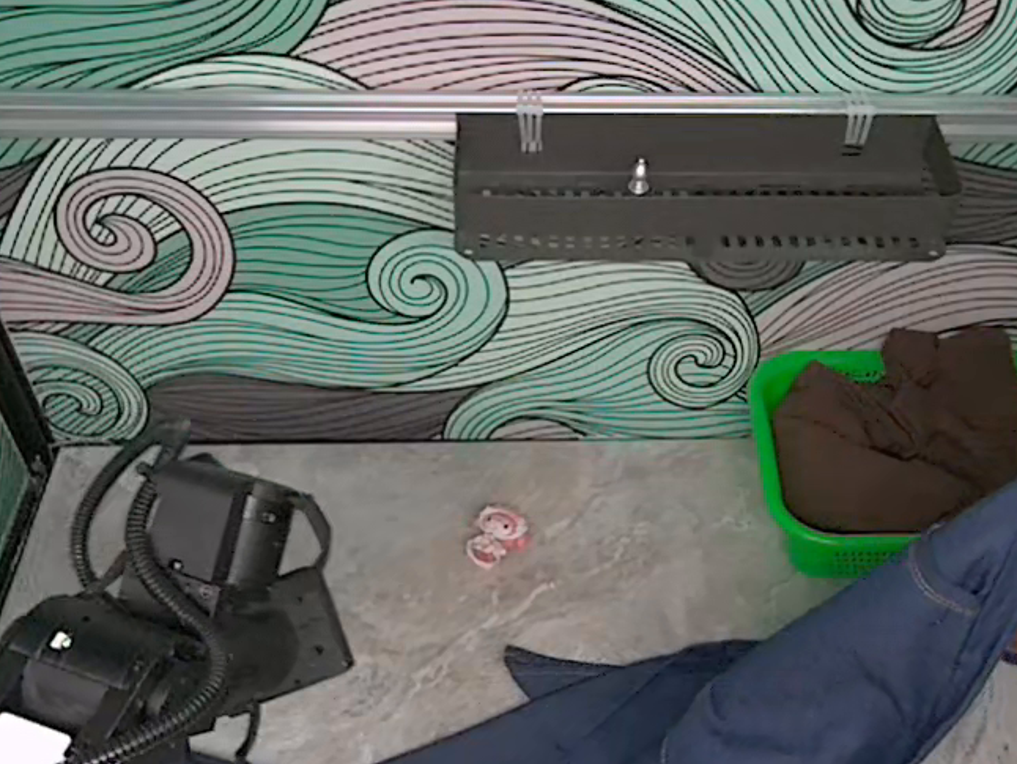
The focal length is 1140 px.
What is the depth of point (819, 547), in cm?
105.2
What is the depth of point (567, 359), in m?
1.219
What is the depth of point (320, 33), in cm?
95.3
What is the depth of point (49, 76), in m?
0.977
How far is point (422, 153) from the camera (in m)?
1.033
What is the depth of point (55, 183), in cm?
105.5
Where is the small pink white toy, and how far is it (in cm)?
(496, 530), 113.3 cm
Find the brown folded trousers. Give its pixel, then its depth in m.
(835, 415), 1.159 m
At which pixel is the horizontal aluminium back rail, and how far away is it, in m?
(923, 111), 0.979 m
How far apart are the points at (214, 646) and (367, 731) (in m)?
0.519
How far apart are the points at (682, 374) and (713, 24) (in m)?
0.380
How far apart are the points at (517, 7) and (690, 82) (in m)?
0.168
